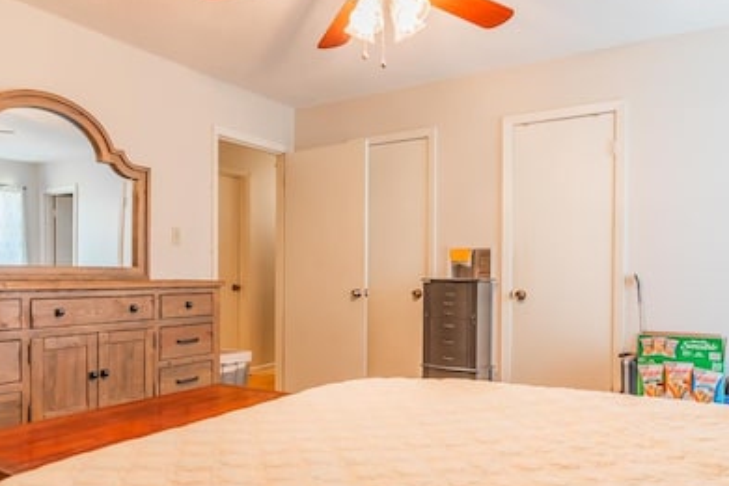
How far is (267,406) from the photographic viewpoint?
150cm

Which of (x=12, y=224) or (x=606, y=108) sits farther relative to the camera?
(x=606, y=108)

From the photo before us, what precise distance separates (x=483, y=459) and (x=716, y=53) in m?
3.03

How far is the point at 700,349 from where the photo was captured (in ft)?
10.1

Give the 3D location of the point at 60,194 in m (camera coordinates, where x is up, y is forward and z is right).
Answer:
(0.25, 2.94, -1.57)

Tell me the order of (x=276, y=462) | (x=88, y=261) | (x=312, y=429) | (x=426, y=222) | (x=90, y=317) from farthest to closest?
(x=426, y=222)
(x=88, y=261)
(x=90, y=317)
(x=312, y=429)
(x=276, y=462)

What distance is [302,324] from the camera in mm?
4348

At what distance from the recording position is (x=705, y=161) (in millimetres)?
3273

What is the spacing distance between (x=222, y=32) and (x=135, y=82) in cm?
64

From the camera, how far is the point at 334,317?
13.8 ft

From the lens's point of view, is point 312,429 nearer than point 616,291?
Yes

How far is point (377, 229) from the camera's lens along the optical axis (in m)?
4.19

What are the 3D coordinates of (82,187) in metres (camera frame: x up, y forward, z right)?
(0.29, 3.04, -1.50)

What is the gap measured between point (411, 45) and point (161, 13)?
1.36m

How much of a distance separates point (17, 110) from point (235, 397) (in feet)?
5.92

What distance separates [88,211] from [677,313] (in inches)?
127

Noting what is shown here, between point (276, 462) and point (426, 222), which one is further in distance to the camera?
point (426, 222)

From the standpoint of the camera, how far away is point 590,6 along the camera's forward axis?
9.79 feet

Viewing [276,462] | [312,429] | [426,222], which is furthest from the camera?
[426,222]

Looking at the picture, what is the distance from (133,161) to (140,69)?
0.54 m

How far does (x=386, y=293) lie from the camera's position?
4.10m

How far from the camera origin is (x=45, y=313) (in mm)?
2398

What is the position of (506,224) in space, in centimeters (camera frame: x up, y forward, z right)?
(11, 375, 88)
